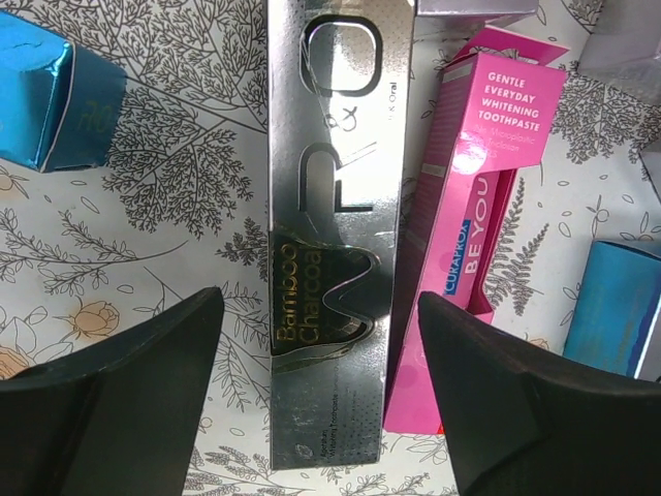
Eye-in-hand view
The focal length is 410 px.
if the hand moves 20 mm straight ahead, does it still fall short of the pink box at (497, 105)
yes
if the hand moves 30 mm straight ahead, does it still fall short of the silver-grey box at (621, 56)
yes
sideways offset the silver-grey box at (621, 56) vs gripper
right 120 mm
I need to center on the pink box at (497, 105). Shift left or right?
right
